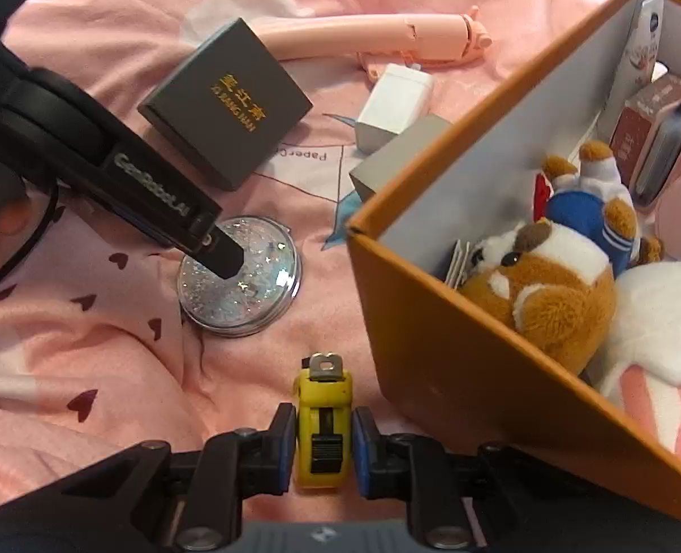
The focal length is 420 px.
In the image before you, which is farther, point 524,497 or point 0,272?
point 0,272

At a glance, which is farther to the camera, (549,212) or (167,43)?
(167,43)

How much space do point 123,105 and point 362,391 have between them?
215 mm

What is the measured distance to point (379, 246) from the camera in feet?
0.277

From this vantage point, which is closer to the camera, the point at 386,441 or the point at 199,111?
the point at 386,441

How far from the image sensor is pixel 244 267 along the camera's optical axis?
23.0 cm

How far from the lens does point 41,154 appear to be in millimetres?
94

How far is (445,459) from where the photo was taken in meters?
0.084

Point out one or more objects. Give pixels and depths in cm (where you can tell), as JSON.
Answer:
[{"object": "yellow tape measure", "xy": [324, 422], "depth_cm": 12.9}, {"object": "pink blanket", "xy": [50, 365]}, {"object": "orange box", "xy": [474, 382], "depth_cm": 9.4}]

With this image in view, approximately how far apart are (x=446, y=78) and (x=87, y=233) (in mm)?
248

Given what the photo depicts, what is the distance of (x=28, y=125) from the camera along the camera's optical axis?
8.9 cm

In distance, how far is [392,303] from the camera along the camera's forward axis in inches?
3.73

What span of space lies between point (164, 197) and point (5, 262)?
8.8 cm

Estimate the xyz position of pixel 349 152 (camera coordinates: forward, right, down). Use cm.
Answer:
(25.6, 0.6, -7.7)

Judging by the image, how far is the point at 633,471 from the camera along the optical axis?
0.213 ft

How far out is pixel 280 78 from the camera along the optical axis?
0.229 m

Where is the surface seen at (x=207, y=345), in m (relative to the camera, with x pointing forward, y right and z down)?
(0.217, -0.071, 0.036)

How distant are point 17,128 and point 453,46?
10.76 inches
